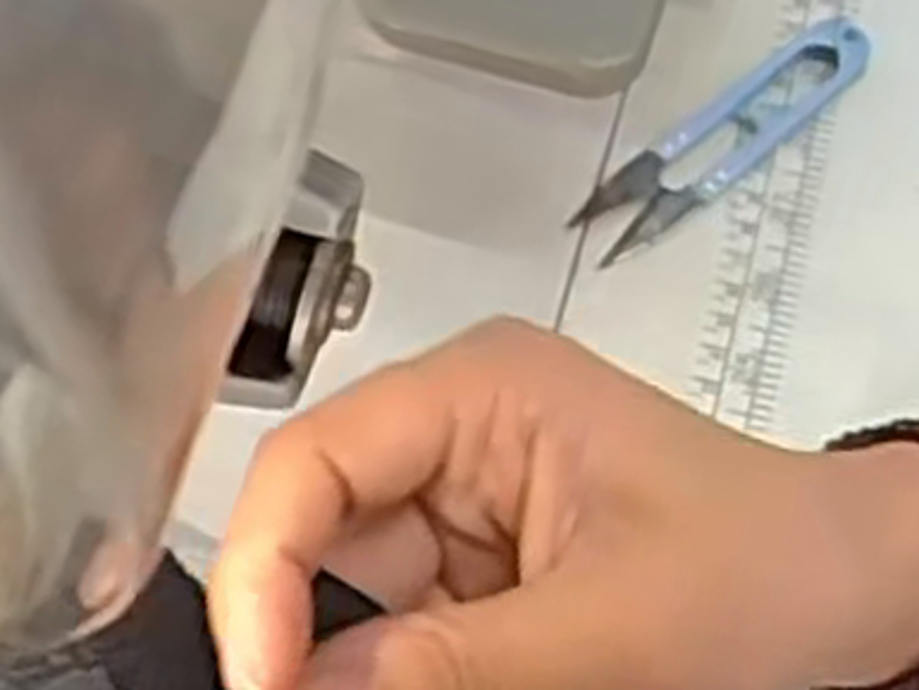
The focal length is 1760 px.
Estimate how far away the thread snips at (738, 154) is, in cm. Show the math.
Opposite edges: (580, 229), (855, 23)
True span ~ 9.7 cm
Span in the image = sqrt((855 - 580)**2 + (229 - 23)**2) = 344 px
Depth = focal length * true span / span in the image = 1760 * 9.7 / 344 = 49.6 cm
